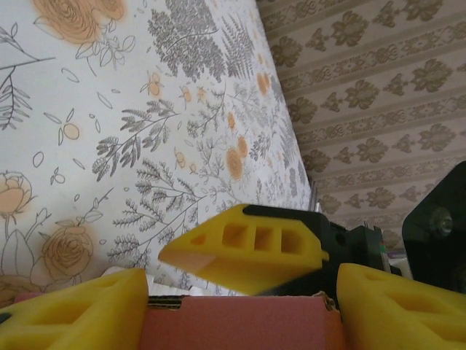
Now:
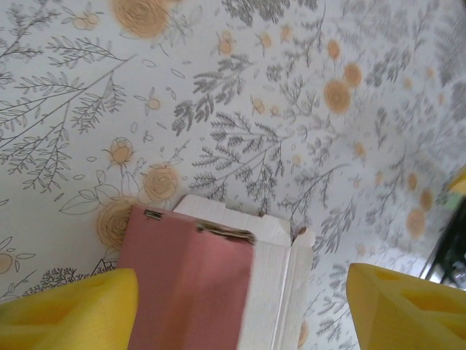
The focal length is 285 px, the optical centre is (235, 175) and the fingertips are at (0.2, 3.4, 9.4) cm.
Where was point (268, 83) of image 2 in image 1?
[188, 138]
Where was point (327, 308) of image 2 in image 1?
out of view
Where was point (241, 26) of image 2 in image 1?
[168, 73]
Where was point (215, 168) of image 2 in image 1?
[138, 229]
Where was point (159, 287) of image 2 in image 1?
out of view
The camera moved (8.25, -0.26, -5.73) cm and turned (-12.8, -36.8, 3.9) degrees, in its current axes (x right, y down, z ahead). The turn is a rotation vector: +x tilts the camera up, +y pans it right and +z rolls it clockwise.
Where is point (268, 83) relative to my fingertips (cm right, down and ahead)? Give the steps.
In image 1: (188, 138)
Lens distortion: small
Without the rotation = (188, 138) rotated by (12.8, 36.8, -3.9) degrees = (381, 56)
Parallax in x = 381 - 268 = 113 px
Pixels from centre = 381 - 235 = 146 px
Depth = (focal length * move right - pixels from centre * move ahead) / parallax = (285 * 8.25 - 146 * (-5.73)) / 113 = (2351.25 - (-836.58)) / 113 = 3187.83 / 113 = 28.2 cm
Right of the camera = (x - centre x) * depth / focal length = (268 - 235) * 28.2 / 285 = 3.3 cm
Down from the camera = (y - centre y) * depth / focal length = (83 - 175) * 28.2 / 285 = -9.1 cm
Offset = (right, down, depth) - fingertips = (3.3, -9.1, 28.2) - (0.2, 3.4, 9.4) = (3.1, -12.5, 18.8) cm
If I closed now, would that point be between the fingertips? no
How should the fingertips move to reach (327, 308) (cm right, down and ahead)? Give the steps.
In image 1: out of view, so can't triangulate
Depth: about 29.8 cm
Right of the camera: about 9.7 cm
Down from the camera: about 14.1 cm
Offset = (right, down, depth) - fingertips = (9.7, 14.1, 29.8) - (0.2, 3.4, 9.4) = (9.5, 10.7, 20.4) cm
If I closed now, would that point be between the fingertips? no
